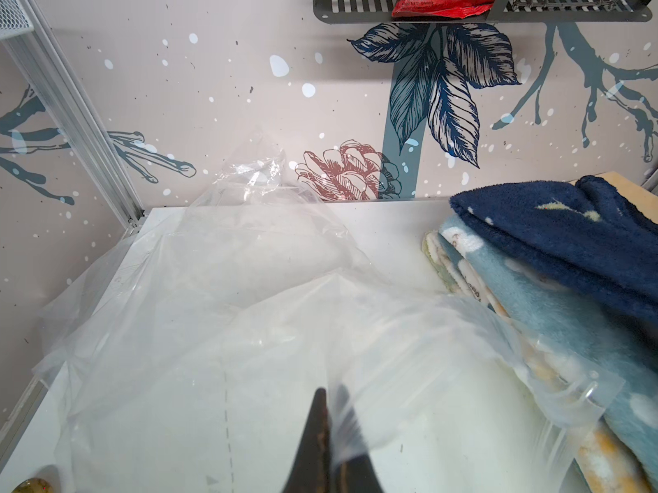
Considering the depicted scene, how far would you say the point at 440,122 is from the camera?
0.554 metres

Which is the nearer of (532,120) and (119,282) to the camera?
(119,282)

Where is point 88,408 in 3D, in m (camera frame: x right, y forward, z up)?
(-0.292, 0.336, -0.184)

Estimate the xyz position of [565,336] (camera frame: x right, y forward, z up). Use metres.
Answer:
(0.230, 0.271, -0.082)

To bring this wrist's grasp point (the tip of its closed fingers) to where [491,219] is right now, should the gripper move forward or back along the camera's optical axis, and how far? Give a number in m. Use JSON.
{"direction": "forward", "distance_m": 0.237}

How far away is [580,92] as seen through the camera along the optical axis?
0.536 metres

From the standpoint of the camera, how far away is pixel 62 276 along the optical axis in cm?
45.6

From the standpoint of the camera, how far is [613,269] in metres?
0.262

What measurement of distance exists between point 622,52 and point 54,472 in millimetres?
1013

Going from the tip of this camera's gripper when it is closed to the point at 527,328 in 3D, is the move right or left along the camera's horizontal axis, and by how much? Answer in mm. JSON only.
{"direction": "right", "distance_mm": 211}

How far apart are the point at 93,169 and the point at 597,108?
3.263 ft

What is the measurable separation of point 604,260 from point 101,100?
0.737 m

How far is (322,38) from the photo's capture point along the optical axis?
17.53 inches

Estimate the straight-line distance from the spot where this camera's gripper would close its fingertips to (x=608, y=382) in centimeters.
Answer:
28.1

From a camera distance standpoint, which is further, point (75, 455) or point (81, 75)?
point (81, 75)

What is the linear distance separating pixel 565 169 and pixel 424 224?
1.284ft

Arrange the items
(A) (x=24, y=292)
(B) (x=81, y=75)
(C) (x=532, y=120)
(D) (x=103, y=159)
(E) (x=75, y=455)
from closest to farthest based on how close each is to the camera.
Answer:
1. (E) (x=75, y=455)
2. (A) (x=24, y=292)
3. (B) (x=81, y=75)
4. (D) (x=103, y=159)
5. (C) (x=532, y=120)

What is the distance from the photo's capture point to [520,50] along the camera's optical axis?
1.584 ft

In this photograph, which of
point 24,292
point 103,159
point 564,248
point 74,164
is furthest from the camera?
point 103,159

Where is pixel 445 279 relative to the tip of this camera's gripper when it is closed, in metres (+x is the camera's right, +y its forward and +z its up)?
(0.187, 0.353, -0.001)

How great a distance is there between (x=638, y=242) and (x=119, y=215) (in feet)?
2.713

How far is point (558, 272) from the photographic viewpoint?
28.0 centimetres

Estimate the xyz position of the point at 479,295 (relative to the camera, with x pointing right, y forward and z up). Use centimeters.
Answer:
(20.2, 37.4, -6.2)

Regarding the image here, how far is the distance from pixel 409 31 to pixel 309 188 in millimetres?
323

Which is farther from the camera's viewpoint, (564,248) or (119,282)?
(119,282)

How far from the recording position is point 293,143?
21.89 inches

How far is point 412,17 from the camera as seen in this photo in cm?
30.4
